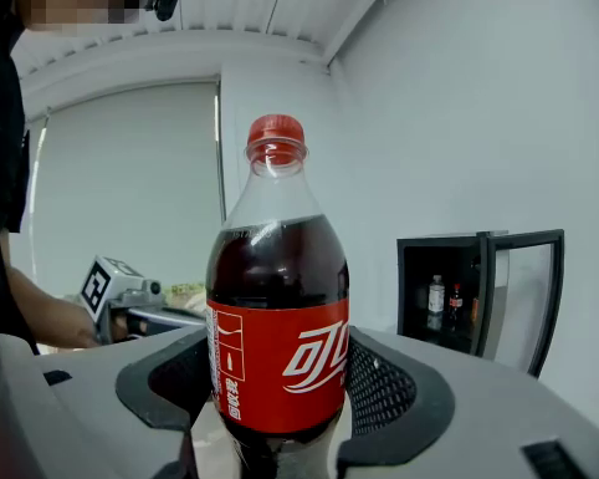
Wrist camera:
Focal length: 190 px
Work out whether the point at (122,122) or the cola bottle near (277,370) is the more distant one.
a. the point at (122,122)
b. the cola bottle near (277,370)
a
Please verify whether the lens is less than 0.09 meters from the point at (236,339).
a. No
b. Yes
b
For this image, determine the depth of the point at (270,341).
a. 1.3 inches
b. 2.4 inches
b
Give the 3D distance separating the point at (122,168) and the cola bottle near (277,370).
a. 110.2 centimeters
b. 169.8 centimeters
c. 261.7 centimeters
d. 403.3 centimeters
b
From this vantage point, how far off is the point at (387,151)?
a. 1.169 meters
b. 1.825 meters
a
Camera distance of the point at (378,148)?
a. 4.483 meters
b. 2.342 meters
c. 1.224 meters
c
